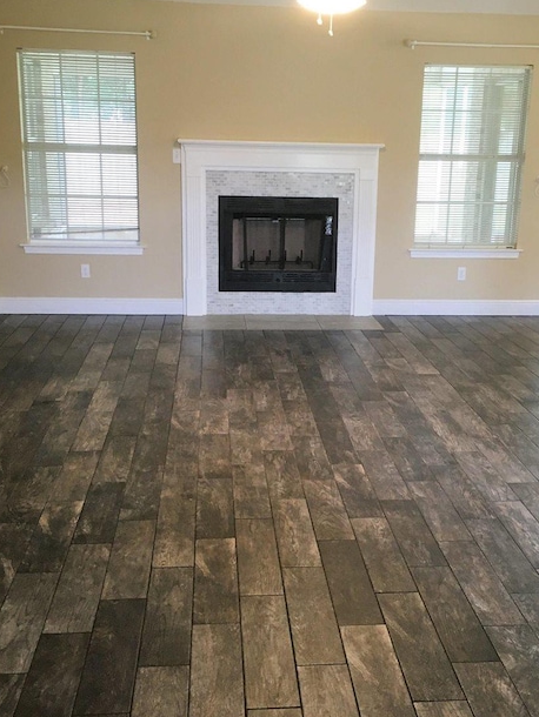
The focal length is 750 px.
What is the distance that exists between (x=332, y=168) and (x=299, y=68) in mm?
847

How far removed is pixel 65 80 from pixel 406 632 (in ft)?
17.8

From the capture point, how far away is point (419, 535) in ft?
9.55

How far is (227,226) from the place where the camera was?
256 inches

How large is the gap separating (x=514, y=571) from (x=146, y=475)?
5.39ft

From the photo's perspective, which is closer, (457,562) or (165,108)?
(457,562)

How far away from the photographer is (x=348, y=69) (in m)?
6.24

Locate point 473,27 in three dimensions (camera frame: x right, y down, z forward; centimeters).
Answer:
(170, -275, 620)

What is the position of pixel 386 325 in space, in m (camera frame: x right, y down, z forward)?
(1.00, -0.29, 6.42)

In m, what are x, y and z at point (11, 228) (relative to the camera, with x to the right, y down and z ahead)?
(-2.16, -1.09, 6.43)

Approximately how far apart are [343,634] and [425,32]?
211 inches

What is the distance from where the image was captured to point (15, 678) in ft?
6.94

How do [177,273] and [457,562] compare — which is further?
[177,273]

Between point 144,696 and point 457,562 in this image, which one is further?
point 457,562

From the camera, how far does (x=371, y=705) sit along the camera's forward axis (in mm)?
1998

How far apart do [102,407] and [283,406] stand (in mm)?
1019

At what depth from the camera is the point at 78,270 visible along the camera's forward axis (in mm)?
6562

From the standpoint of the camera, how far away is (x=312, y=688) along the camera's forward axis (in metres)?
2.07

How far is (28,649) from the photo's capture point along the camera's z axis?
2.24 m

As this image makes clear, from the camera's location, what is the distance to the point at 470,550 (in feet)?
9.17

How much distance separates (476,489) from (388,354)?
2.29 meters

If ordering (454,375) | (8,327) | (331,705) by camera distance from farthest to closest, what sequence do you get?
(8,327), (454,375), (331,705)

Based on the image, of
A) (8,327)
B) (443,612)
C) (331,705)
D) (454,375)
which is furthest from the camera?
(8,327)
